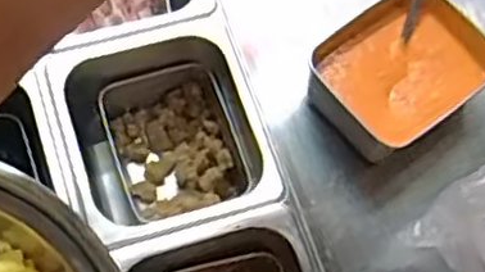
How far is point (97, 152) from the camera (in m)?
0.636
